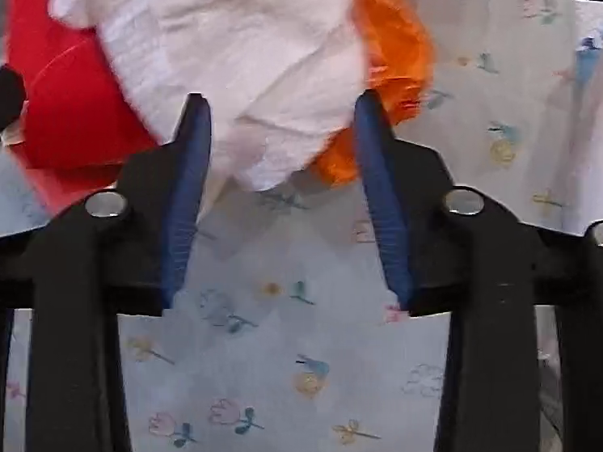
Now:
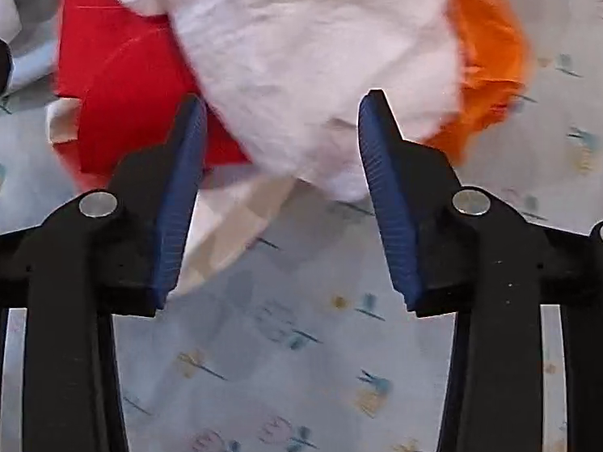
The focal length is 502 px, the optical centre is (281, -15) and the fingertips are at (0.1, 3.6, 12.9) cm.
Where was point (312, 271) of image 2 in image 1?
[243, 259]
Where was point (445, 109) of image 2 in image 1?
[352, 106]
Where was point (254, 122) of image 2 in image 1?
[165, 119]
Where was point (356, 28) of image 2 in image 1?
[265, 34]
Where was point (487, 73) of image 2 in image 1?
[391, 71]
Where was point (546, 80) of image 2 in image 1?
[466, 77]
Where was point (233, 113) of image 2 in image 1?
[149, 112]
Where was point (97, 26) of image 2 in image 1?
[37, 39]
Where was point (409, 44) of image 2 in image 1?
[315, 47]
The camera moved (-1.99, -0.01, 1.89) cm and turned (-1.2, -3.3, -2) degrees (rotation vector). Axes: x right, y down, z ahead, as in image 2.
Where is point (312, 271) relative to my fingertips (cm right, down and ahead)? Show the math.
In image 1: (243, 259)
Lens distortion: too large to triangulate
Estimated depth ≈ 17.5 cm
Right of the camera ≈ 1.2 cm
Down from the camera ≈ 11.3 cm
From the fingertips = (right, down, depth) - fingertips = (1.2, 11.3, 17.5) - (0.1, 3.6, 12.9) = (1.1, 7.7, 4.6) cm
Would closing now pinch that exact spot? no
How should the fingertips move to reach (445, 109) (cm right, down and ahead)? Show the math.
In image 1: (352, 106)
Lens distortion: too large to triangulate
Estimated depth ≈ 15.8 cm
Right of the camera ≈ 5.5 cm
Down from the camera ≈ 4.1 cm
From the fingertips = (right, down, depth) - fingertips = (5.5, 4.1, 15.8) - (0.1, 3.6, 12.9) = (5.4, 0.5, 2.9) cm
Would closing now pinch that exact spot? no
